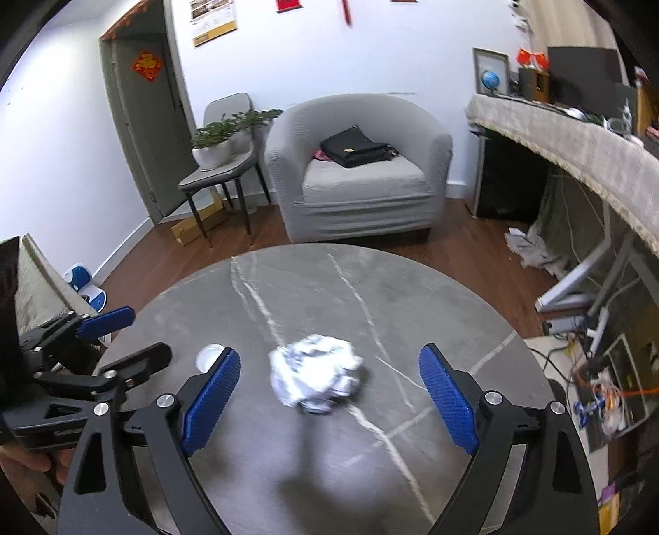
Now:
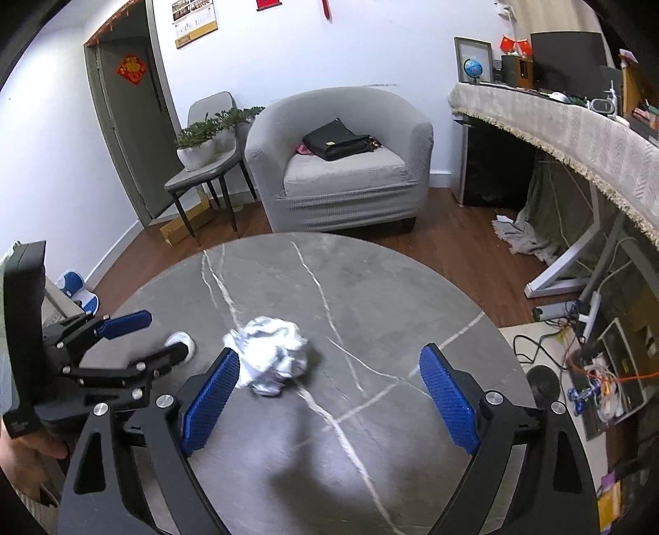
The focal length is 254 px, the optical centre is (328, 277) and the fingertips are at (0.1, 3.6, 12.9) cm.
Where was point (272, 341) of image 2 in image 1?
[328, 360]
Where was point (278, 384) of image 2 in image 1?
[328, 402]
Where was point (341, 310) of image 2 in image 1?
[385, 327]
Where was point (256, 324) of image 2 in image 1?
[309, 342]
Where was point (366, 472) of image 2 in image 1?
[416, 483]
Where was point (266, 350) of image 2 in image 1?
[323, 369]
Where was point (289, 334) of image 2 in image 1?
[345, 353]
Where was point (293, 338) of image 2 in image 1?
[349, 357]
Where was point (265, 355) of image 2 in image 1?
[322, 374]
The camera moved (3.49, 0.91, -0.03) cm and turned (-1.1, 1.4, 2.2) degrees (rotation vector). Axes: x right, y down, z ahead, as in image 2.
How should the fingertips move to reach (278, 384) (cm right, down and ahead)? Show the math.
Match in image 1: (328, 402)
Lens distortion: too large to triangulate
Estimated depth ≈ 16.3 cm
Right of the camera ≈ -3.5 cm
Down from the camera ≈ 7.5 cm
Offset = (right, down, depth) - fingertips = (-3.5, 7.5, 16.3) - (0.1, 3.6, 12.9) = (-3.6, 3.9, 3.4) cm
Is that point where the fingertips would close? no
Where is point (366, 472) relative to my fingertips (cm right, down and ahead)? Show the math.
Match in image 1: (416, 483)
Lens distortion: too large to triangulate
Estimated depth ≈ 11.9 cm
Right of the camera ≈ 2.3 cm
Down from the camera ≈ 11.8 cm
Offset = (right, down, depth) - fingertips = (2.3, 11.8, 11.9) - (0.1, 3.6, 12.9) = (2.2, 8.2, -1.0) cm
Is that point where the fingertips would close? no
